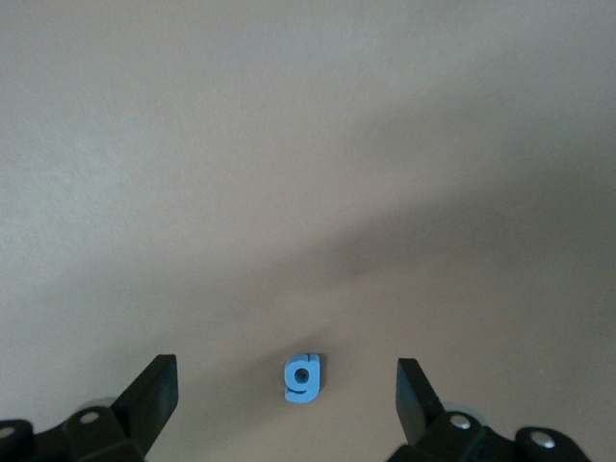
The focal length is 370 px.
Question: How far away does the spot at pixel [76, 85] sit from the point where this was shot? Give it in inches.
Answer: 8.1 inches

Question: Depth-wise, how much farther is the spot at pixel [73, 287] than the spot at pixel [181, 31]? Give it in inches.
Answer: 1.2 inches

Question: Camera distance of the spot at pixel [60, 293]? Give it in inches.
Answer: 9.2 inches

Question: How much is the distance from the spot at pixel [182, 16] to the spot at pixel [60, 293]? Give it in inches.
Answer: 7.1 inches

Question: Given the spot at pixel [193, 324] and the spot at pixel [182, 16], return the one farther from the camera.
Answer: the spot at pixel [193, 324]

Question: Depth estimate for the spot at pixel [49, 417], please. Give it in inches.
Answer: 10.0 inches

